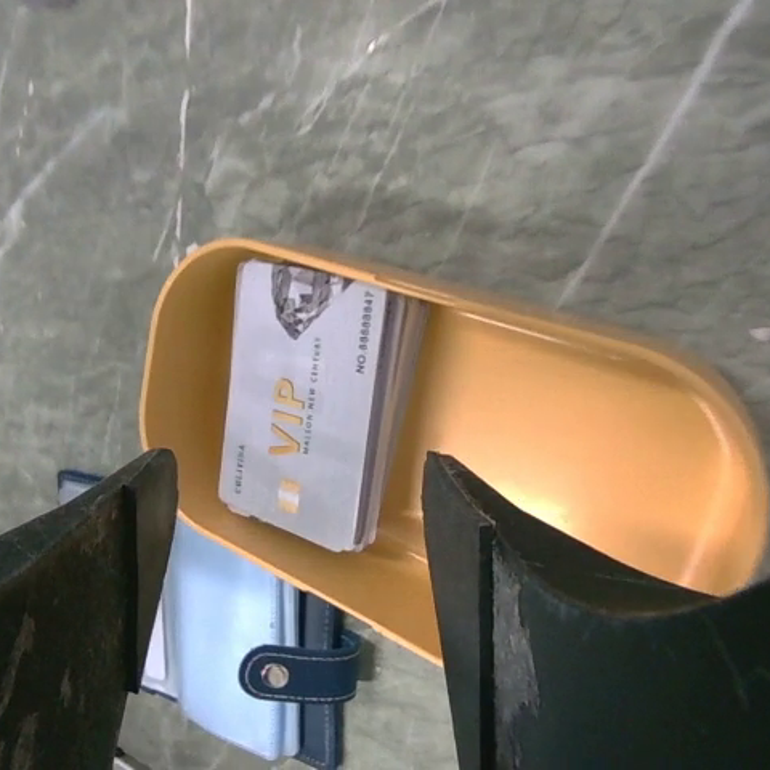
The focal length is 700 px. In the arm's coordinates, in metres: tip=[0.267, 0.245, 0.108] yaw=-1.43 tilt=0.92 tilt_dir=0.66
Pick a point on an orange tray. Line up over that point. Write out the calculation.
Orange tray: pixel (599, 425)
Spot straight below the gripper: (467, 413)
Error right in the picture ≈ 0.041 m
Error up in the picture ≈ 0.000 m
Picture right, in the arm's axes = (cos(yaw), sin(yaw)) = (cos(-1.43), sin(-1.43)) = (0.140, -0.990)
Picture up, in the arm's axes = (-sin(yaw), cos(yaw)) = (0.990, 0.140)
Move = error right · picture right + error up · picture up = 0.041 · (0.140, -0.990) + 0.000 · (0.990, 0.140) = (0.006, -0.041) m
Goal = tip + move = (0.267, 0.245) + (0.006, -0.041) = (0.273, 0.204) m
Length of the move = √(0.006² + (-0.041)²) = 0.041 m
Lined up already (within 0.02 m)? 0.041 ≥ 0.02, so no
